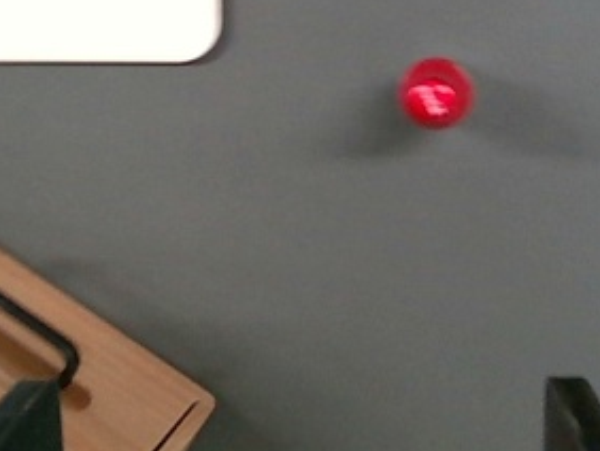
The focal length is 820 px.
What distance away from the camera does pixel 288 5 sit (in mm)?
690

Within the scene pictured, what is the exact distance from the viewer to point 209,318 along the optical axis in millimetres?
759

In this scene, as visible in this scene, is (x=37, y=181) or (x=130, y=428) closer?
(x=130, y=428)

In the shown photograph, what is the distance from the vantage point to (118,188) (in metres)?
0.750

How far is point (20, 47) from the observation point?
2.415 ft

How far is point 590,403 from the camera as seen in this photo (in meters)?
0.132

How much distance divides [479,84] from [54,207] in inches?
15.66

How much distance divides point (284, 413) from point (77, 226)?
25.1 cm

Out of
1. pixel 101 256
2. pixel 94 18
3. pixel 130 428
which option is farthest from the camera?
pixel 101 256

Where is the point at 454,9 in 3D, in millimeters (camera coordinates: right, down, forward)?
(130, -181, 667)

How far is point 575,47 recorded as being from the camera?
656 millimetres

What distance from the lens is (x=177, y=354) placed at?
77.2 centimetres

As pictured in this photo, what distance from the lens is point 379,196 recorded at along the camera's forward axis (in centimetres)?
71.0

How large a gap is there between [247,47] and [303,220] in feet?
0.518

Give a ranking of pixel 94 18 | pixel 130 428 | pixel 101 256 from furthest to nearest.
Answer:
pixel 101 256 → pixel 94 18 → pixel 130 428

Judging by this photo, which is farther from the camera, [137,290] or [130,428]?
[137,290]

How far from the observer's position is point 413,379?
0.737m

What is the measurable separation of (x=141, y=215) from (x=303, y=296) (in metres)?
0.162

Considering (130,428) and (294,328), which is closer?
(130,428)

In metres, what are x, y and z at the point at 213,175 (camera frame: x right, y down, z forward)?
(-0.075, -0.046, 0.732)

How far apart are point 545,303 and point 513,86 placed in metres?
0.187

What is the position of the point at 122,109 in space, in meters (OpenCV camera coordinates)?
(-0.158, -0.104, 0.734)

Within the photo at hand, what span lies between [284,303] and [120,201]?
0.173 meters
